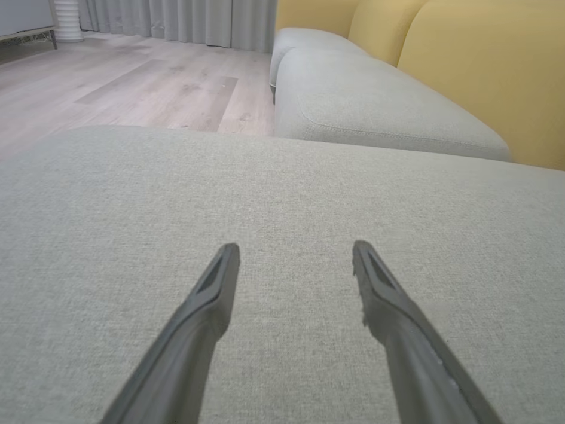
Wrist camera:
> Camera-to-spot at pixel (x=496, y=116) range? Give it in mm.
810
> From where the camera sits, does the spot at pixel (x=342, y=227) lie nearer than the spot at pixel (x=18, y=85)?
yes
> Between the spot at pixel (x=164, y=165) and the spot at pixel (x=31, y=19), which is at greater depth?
spot at pixel (x=31, y=19)
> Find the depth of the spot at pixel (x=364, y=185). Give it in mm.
327
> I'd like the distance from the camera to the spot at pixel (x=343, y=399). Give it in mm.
154
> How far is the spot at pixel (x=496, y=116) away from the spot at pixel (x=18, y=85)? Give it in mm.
2286
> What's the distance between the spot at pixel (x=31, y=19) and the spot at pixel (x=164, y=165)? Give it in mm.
2859
